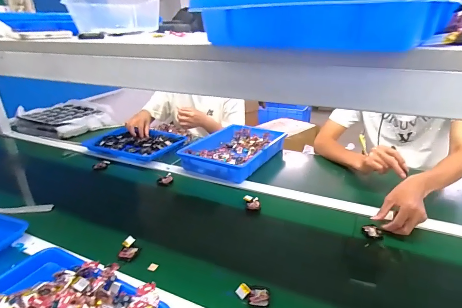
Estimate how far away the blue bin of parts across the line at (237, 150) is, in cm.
108.6
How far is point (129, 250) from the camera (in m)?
0.636
